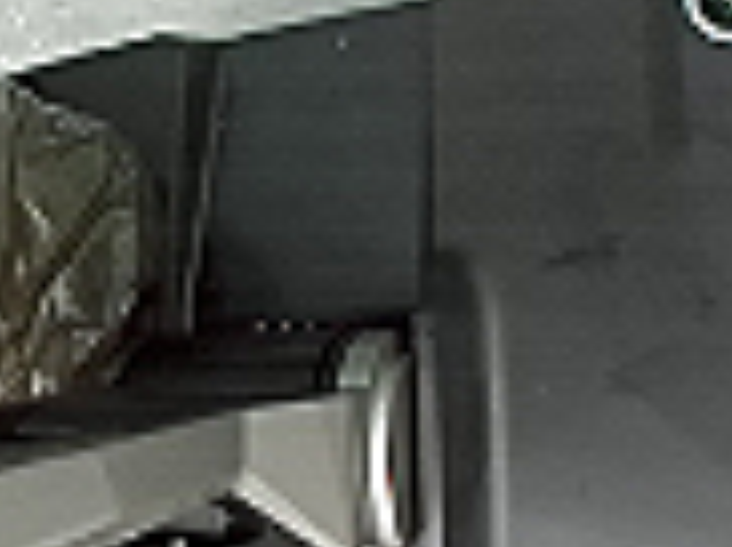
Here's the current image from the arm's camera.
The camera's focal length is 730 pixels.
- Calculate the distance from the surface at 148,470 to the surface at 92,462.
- 0.02 m
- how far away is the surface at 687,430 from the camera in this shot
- 0.39 m
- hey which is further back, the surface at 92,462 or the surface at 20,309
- The surface at 20,309
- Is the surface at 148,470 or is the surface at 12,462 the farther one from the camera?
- The surface at 148,470
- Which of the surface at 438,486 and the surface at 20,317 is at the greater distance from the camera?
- The surface at 438,486
